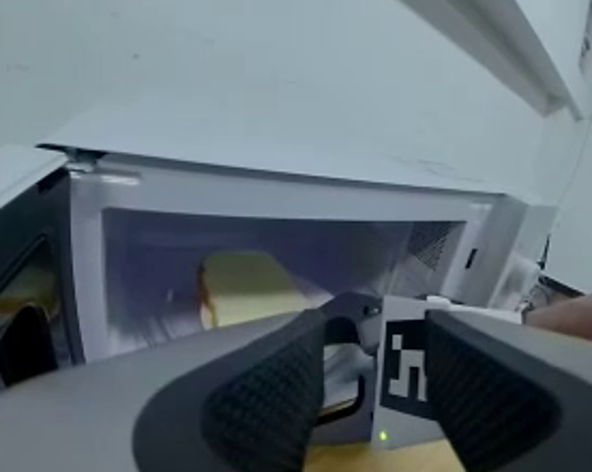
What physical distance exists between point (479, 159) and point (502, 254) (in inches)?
45.05

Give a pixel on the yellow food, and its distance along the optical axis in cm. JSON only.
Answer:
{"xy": [258, 284], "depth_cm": 37.6}

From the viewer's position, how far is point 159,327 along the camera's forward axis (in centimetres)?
34.6

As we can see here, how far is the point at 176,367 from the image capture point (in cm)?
8.9

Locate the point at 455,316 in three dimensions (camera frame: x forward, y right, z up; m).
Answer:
(0.105, 0.053, -0.030)

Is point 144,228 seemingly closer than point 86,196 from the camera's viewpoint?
No

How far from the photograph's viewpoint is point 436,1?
2.261ft

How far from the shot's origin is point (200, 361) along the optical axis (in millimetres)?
92

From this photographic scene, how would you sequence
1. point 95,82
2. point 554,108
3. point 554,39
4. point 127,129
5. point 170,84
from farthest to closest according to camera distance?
point 554,108, point 554,39, point 170,84, point 95,82, point 127,129

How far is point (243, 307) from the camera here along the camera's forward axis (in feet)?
1.11

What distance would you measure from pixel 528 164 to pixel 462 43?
1.28 metres

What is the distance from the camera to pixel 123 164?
0.16 metres

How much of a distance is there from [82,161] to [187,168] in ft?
0.17

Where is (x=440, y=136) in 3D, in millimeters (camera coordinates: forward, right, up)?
(968, 479, 325)

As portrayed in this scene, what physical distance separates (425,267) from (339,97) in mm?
480

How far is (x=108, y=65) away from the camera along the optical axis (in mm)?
417

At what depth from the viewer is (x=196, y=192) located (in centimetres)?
17.7

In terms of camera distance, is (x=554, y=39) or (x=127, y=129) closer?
(x=127, y=129)
